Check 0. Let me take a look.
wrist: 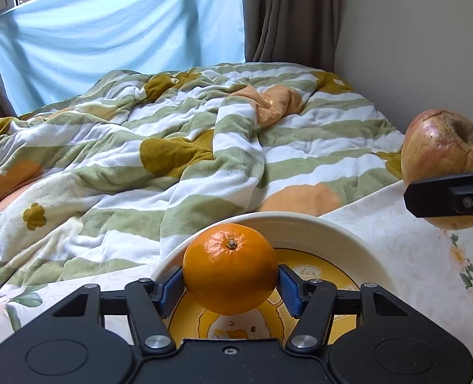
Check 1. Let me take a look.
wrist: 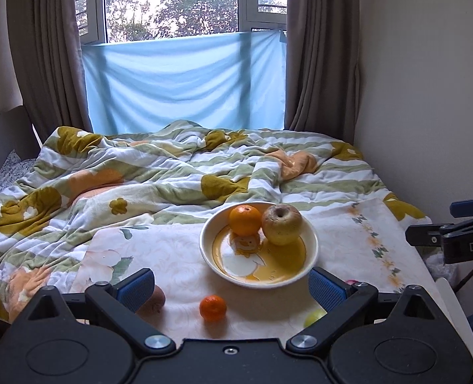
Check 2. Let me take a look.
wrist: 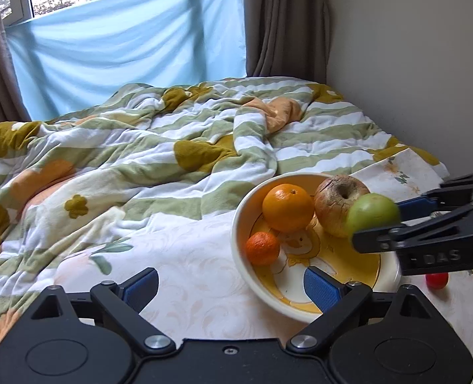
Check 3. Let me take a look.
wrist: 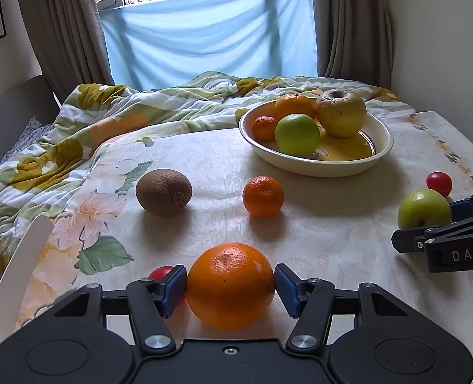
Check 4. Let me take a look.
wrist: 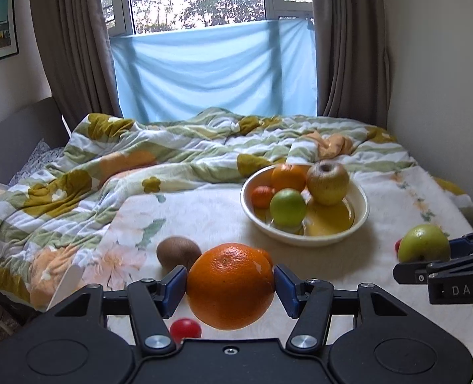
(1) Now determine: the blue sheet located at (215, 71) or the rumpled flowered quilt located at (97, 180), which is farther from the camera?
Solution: The blue sheet is farther.
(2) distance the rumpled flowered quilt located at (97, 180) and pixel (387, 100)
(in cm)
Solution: roughly 157.7 cm
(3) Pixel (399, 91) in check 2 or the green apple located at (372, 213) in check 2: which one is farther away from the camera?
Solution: It's pixel (399, 91) in check 2.
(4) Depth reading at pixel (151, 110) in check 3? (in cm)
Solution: The camera is 86.0 cm from pixel (151, 110) in check 3.
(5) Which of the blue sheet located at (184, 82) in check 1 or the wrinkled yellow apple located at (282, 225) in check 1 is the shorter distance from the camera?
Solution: The wrinkled yellow apple is nearer.
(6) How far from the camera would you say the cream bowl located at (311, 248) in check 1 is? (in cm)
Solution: Depth: 39.4 cm.
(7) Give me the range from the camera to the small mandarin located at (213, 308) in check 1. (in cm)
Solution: Looks like 29.6 cm.
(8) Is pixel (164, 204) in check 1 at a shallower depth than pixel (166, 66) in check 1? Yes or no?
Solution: Yes
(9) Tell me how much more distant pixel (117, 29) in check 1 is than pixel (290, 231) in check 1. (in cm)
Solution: My estimate is 80.7 cm.
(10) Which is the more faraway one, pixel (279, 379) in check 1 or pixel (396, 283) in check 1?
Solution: Pixel (396, 283) in check 1, it's more distant.
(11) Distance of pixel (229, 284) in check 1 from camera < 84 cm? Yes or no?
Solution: Yes
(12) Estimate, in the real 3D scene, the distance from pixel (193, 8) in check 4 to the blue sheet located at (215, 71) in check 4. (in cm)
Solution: About 46.5 cm, straight-line.
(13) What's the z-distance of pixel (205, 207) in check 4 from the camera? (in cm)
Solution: Roughly 41.4 cm from the viewpoint.
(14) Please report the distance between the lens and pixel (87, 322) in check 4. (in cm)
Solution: Estimated at 5.9 cm.
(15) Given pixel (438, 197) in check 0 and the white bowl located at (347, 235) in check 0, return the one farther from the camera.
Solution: The white bowl located at (347, 235) in check 0, by depth.
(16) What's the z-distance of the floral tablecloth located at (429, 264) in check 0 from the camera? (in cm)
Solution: The camera is 19.0 cm from the floral tablecloth located at (429, 264) in check 0.
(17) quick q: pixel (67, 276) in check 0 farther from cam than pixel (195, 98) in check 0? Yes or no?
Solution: No
